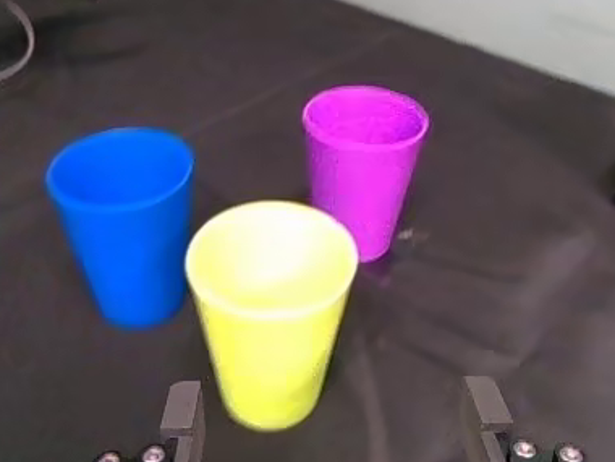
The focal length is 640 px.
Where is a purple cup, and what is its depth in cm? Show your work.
Location: (366, 164)
Edges: (307, 153), (407, 186)
Apparent size = sqrt((407 - 307)^2 + (186 - 153)^2) = 105 px
Actual size: about 5.4 cm
Depth = focal length * actual size / apparent size = 640 * 5.4 / 105 = 32.9 cm
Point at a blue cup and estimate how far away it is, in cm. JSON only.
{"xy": [123, 224], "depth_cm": 26.6}
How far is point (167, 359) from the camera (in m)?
0.303
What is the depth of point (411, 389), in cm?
29.3
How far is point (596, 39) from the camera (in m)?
0.779
